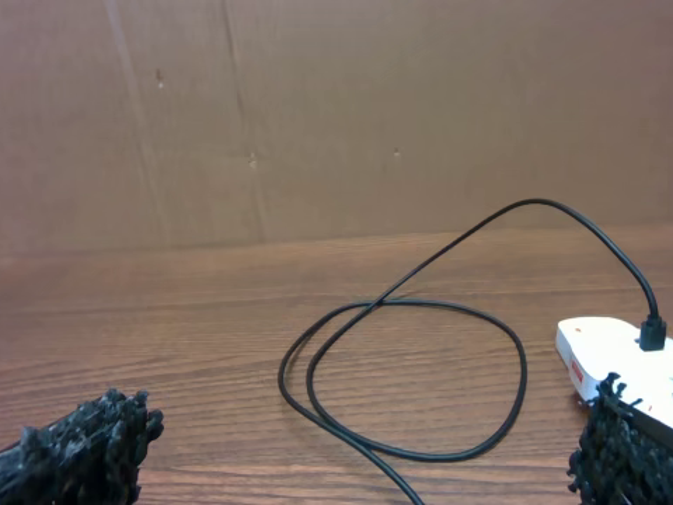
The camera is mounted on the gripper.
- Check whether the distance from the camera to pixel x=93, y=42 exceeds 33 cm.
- Yes.
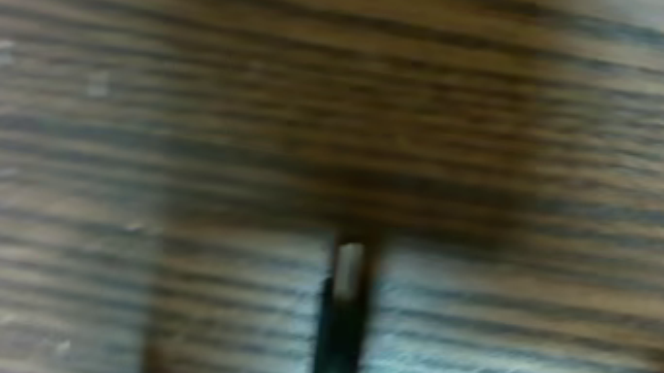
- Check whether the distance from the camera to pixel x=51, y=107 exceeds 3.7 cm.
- Yes.
